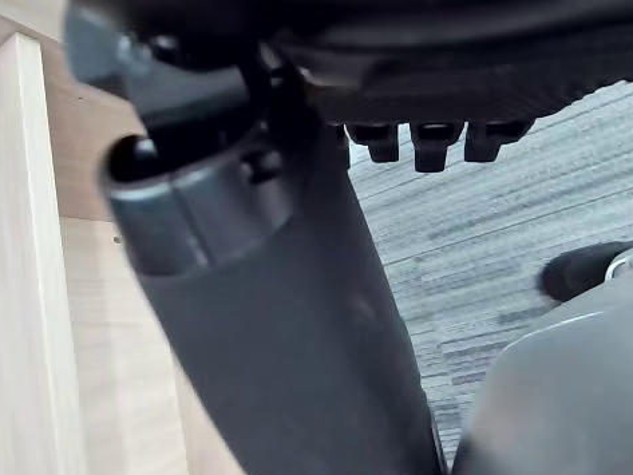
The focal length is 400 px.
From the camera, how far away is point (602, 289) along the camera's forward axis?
0.552ft

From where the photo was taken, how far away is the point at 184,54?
50mm

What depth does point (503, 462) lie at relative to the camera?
0.069 m

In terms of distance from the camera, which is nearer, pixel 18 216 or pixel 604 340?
pixel 604 340

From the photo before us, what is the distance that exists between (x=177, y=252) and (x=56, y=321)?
0.305m

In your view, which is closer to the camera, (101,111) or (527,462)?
(527,462)

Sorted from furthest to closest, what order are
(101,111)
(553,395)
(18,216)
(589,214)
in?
(589,214), (101,111), (18,216), (553,395)

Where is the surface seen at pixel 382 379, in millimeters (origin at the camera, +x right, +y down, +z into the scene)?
(11, 23, 65)

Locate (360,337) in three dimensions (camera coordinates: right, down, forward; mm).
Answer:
(7, 15, 62)

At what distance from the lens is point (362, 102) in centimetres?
6.1

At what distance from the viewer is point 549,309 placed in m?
0.531

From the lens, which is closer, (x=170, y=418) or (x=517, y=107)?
(x=517, y=107)

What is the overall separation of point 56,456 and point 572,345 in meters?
0.318

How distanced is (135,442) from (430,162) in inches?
30.32

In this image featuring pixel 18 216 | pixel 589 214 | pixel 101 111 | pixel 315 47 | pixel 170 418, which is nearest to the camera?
pixel 315 47

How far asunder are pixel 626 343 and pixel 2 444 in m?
0.376

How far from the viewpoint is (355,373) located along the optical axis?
6.2 cm

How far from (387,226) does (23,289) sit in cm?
47.7

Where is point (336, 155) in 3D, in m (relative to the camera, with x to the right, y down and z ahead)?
(0.003, -0.013, 0.064)

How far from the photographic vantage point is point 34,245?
30.6 centimetres

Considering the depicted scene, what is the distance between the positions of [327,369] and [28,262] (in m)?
0.317

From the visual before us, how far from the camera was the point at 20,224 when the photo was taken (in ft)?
1.026

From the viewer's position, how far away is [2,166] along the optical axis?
1.068ft
